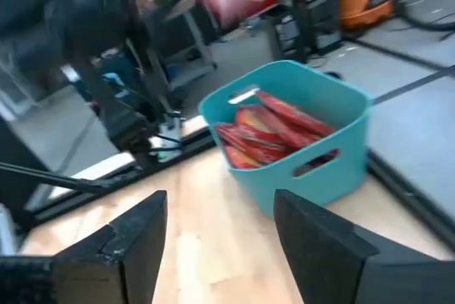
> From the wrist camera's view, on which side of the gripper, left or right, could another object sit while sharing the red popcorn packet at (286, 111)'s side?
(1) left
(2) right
2
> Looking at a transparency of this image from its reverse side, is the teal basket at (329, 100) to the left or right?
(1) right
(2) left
2
